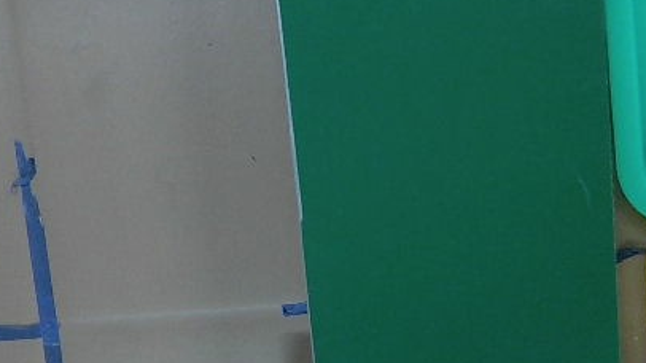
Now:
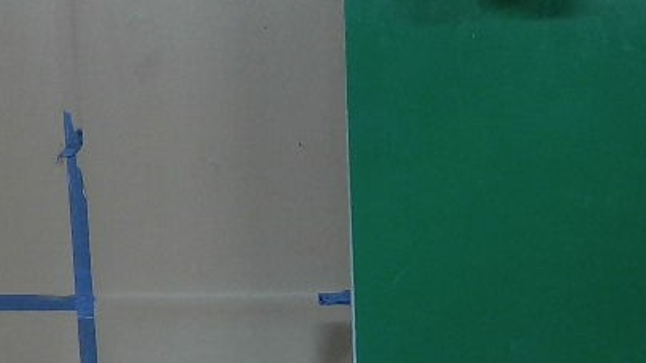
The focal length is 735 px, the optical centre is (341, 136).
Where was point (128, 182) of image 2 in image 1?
[83, 207]
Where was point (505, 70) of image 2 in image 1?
[441, 73]
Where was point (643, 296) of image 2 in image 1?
[594, 286]
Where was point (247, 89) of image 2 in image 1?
[196, 107]
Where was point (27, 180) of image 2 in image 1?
out of view
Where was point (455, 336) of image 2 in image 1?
[412, 339]
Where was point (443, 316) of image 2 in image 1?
[398, 319]
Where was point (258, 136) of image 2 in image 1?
[210, 152]
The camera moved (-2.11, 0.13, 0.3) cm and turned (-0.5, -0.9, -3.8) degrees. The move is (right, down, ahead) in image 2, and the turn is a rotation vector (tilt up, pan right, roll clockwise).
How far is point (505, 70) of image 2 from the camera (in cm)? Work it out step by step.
In image 1: (441, 73)
Lens distortion: small
Without the rotation = (441, 73) rotated by (0.5, 0.9, 3.8) degrees = (457, 74)
Parallax in x = 457 - 505 = -48 px
Pixels from centre = 457 - 341 = 116 px
Depth = (focal length · move right - pixels from centre · move ahead) / parallax = (735 · (-2.11) - 116 · 0.3) / (-48) = (-1550.85 - 34.8) / (-48) = -1585.65 / (-48) = 33.0 cm
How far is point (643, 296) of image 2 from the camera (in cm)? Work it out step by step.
In image 1: (594, 286)
Lens distortion: small
Without the rotation = (594, 286) rotated by (0.5, 0.9, 3.8) degrees = (596, 297)
Parallax in x = 596 - 643 = -47 px
Pixels from centre = 596 - 341 = 255 px
Depth = (focal length · move right - pixels from centre · move ahead) / parallax = (735 · (-2.11) - 255 · 0.3) / (-47) = (-1550.85 - 76.5) / (-47) = -1627.35 / (-47) = 34.6 cm
